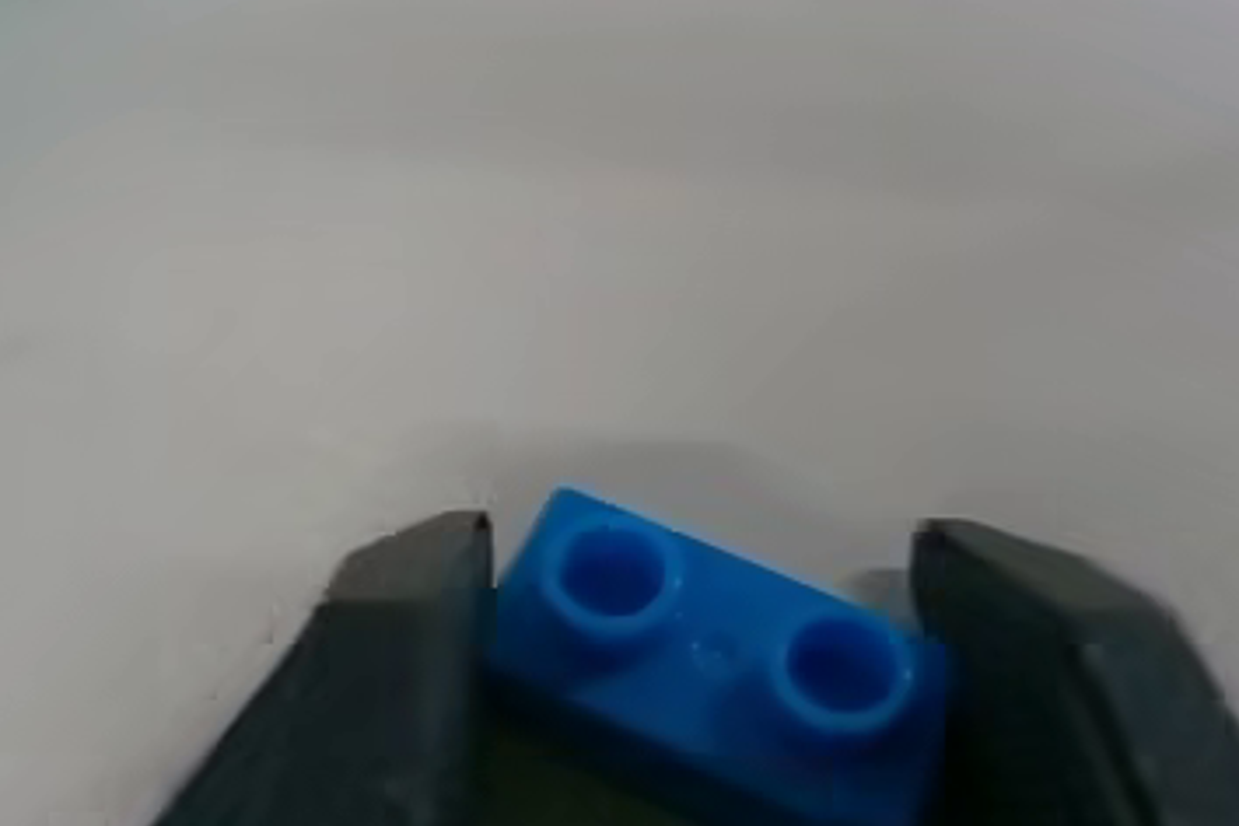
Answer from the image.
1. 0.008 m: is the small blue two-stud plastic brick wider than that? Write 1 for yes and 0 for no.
1
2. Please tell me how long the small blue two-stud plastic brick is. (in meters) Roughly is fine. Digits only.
0.03
